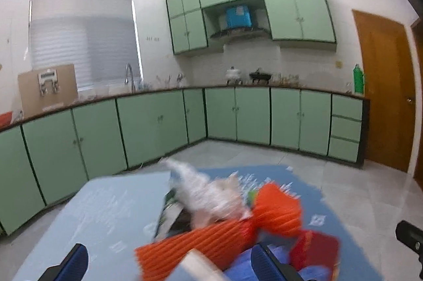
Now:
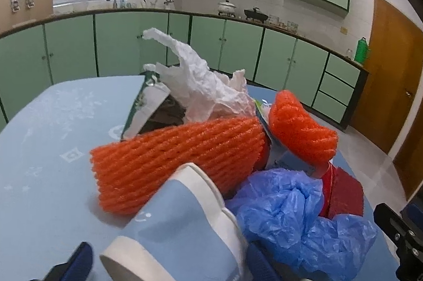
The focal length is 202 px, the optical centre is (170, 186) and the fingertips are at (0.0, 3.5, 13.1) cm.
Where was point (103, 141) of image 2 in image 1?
[141, 237]
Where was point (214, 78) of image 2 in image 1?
[211, 192]
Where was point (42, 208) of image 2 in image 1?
out of view
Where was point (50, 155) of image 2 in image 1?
[101, 246]
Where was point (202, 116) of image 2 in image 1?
[203, 222]
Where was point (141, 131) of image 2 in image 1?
[166, 235]
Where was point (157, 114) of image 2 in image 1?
[175, 223]
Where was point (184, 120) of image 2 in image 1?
[192, 226]
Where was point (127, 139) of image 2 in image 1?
[157, 241]
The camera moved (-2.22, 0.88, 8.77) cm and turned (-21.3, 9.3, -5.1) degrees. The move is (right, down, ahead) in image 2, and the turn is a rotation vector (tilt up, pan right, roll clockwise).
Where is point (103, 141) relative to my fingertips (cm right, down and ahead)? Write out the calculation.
Same point in image 1: (141, 237)
Lens distortion: too large to triangulate
Depth by eye ≈ 22.7 cm
Right of the camera ≈ -7.9 cm
Down from the camera ≈ -5.4 cm
From the fingertips = (right, down, depth) - fingertips = (-7.9, -5.4, 22.7) - (0.0, 3.5, 13.1) = (-7.9, -8.9, 9.6) cm
Between the fingers? no
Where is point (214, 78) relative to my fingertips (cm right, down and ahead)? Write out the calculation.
Same point in image 1: (211, 192)
Lens distortion: too large to triangulate
Depth by eye ≈ 13.8 cm
Right of the camera ≈ 3.4 cm
Down from the camera ≈ -8.4 cm
From the fingertips = (right, down, depth) - fingertips = (3.4, -8.4, 13.8) - (0.0, 3.5, 13.1) = (3.4, -11.9, 0.7) cm
Between the fingers? no
